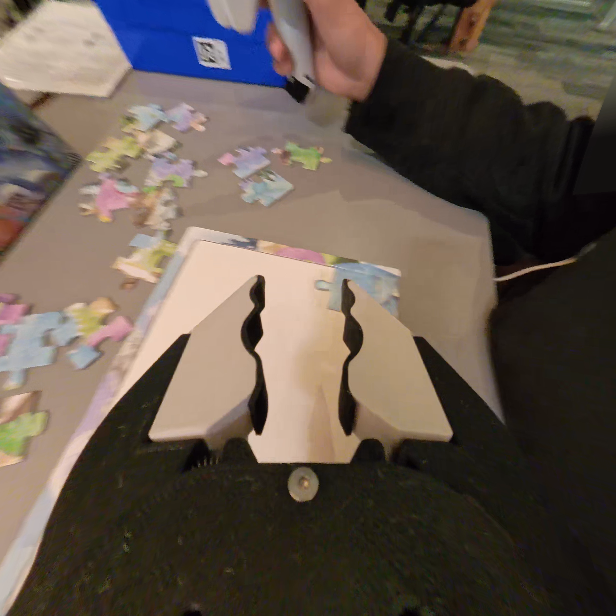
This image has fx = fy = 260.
I'm wondering how far the spot at pixel (337, 449) is from the spot at pixel (520, 207). In mm, please. Format: JSON
Answer: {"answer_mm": 300}
Would the spot at pixel (211, 4) be farther from the viewpoint than the spot at pixel (503, 20)? Format: JSON
Answer: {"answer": false}
How far away from the viewer does the spot at pixel (470, 154) sit? In mm, please. Format: JSON
Answer: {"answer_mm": 257}
